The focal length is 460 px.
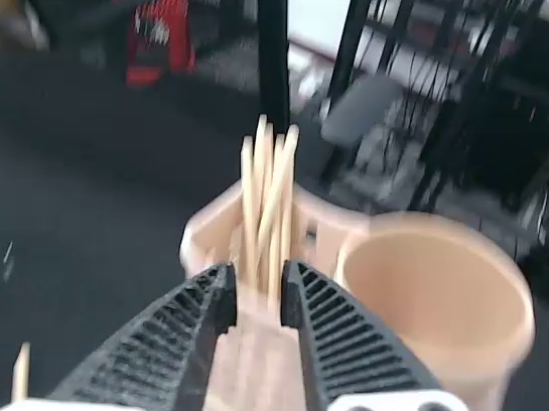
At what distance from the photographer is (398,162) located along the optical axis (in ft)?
5.65

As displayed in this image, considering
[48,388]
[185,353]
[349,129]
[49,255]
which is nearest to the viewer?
[185,353]

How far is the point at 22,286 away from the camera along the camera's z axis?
36.0 centimetres

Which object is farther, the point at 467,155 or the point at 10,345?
the point at 467,155

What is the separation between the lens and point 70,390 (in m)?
0.08

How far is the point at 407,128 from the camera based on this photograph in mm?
1836

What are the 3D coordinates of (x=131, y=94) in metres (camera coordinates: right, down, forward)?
(-0.178, -0.139, 0.563)

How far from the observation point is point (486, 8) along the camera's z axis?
1.04m

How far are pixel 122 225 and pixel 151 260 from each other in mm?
50

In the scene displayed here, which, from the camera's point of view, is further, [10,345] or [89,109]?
[89,109]

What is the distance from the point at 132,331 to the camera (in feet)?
0.32

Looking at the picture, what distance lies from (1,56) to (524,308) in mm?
647

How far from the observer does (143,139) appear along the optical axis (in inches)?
19.88

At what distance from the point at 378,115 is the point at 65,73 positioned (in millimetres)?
472

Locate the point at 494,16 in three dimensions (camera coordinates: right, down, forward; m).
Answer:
(0.495, -0.427, 1.031)

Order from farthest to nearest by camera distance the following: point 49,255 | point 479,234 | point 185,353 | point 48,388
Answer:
point 479,234 → point 49,255 → point 48,388 → point 185,353

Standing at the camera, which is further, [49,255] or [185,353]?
[49,255]

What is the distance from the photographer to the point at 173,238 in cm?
41.4

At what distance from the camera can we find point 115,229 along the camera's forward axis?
1.353 feet

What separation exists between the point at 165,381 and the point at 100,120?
0.49m

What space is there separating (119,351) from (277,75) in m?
0.43

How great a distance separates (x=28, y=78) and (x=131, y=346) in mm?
571

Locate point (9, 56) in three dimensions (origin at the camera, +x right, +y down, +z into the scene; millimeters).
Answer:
(-344, -193, 584)
